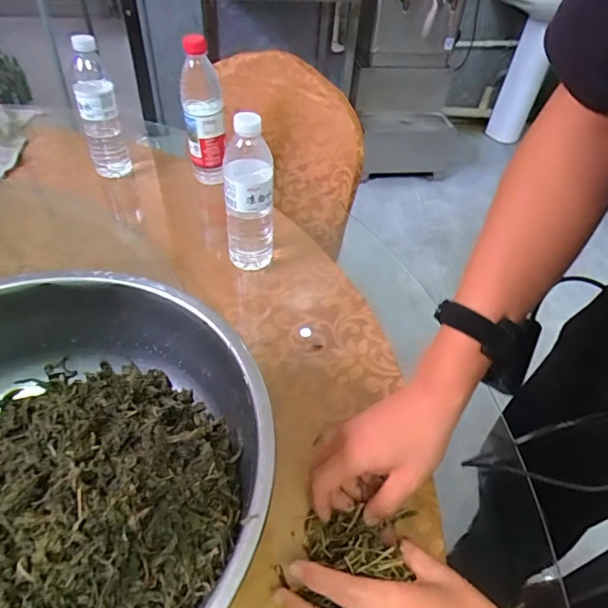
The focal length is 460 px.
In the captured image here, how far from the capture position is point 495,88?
2445 mm

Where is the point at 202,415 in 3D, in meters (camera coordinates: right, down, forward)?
(-0.098, 0.107, 0.442)

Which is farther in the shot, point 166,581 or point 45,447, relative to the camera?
point 45,447

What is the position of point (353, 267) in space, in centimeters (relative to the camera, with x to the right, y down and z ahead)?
(20.2, -14.8, 185.6)

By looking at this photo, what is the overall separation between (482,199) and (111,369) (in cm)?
188.3

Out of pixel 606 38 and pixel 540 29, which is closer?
pixel 606 38

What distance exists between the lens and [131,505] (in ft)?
1.00

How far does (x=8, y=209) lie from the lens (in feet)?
2.36

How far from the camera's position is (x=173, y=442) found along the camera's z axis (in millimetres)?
371

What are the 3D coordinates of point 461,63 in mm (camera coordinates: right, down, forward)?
(765, -1171, 2227)

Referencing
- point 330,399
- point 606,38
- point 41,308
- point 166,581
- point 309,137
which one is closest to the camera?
point 606,38

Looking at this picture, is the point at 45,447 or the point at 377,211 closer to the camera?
the point at 45,447

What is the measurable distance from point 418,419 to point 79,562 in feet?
0.87

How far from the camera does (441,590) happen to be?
345 millimetres

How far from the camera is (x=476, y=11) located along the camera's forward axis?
206.1 cm

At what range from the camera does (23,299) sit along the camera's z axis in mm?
418

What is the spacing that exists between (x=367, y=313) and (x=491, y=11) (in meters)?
2.18

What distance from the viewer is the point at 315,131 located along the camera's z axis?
783 mm

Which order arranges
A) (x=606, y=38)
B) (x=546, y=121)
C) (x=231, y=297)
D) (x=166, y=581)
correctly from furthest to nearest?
1. (x=231, y=297)
2. (x=546, y=121)
3. (x=166, y=581)
4. (x=606, y=38)

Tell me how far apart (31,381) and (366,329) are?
387 mm

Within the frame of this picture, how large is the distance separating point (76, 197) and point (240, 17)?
1364 millimetres

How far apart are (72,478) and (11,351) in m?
0.21

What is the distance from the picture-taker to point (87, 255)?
673 millimetres
